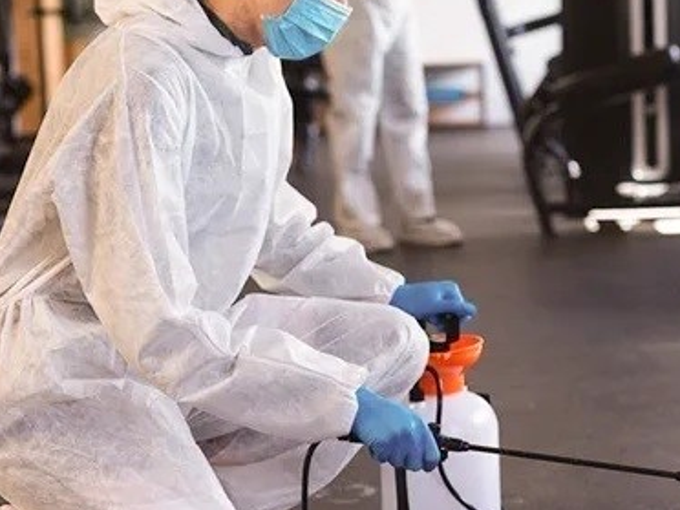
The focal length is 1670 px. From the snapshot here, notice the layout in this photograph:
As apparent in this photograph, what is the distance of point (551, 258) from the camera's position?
608cm

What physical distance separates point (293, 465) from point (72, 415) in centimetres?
42

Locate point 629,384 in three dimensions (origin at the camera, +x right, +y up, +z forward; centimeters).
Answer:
(70, -31, 403)

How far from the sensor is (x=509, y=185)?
863 centimetres

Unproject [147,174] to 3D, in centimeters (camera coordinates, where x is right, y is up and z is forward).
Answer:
(-24, 10, 212)

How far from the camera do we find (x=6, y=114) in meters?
7.91

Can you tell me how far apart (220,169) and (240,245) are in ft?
0.40

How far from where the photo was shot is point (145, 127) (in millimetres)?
2128

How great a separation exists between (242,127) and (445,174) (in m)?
7.11

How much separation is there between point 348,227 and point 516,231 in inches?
37.1

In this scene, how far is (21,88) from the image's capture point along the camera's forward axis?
8.08 m

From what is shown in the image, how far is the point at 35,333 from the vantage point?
2.25 meters

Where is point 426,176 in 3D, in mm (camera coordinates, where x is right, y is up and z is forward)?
(333, 301, 6390)

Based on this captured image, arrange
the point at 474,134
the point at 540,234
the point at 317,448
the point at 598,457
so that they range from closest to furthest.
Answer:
the point at 317,448 → the point at 598,457 → the point at 540,234 → the point at 474,134

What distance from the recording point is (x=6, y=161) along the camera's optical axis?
20.7 feet

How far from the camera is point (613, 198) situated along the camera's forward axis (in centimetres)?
667

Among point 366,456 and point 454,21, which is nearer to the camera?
point 366,456

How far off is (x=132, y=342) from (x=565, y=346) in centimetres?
259

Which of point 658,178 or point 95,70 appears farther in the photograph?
point 658,178

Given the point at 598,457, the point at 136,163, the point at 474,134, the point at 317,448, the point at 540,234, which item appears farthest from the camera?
the point at 474,134

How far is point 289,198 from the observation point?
2592mm

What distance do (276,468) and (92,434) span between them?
1.28 feet

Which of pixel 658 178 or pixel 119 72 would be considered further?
pixel 658 178
